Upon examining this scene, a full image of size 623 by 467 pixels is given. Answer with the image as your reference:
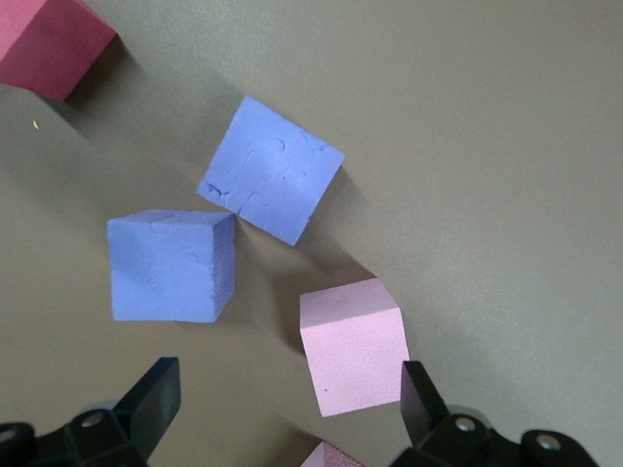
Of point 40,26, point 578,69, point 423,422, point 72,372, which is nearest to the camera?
point 423,422

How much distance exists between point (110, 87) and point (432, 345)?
0.30 metres

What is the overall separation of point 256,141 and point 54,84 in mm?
142

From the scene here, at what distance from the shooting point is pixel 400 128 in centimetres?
25.9

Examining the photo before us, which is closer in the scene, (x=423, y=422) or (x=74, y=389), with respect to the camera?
(x=423, y=422)

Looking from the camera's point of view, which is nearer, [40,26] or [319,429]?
[40,26]

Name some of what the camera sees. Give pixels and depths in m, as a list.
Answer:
- pink block (352, 345): 0.220 m

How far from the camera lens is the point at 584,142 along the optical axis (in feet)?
0.87

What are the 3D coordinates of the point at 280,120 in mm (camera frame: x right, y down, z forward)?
(-18, -62, 200)

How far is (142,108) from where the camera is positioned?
253mm

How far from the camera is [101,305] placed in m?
0.28

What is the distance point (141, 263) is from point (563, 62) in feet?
0.99

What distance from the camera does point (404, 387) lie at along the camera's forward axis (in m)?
0.14

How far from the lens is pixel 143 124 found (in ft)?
0.84

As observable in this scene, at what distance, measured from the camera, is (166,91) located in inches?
9.90

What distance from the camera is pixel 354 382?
225 mm

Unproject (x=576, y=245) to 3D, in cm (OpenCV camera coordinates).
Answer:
(19.5, 0.6, 27.8)

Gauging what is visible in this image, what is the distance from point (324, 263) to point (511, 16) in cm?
20.8
